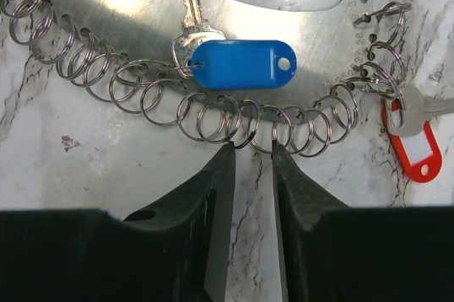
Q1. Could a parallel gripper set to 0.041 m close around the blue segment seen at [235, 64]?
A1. Yes.

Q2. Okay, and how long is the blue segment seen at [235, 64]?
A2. 0.048 m.

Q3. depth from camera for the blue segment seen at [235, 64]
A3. 0.150 m.

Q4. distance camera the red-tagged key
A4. 0.170 m.

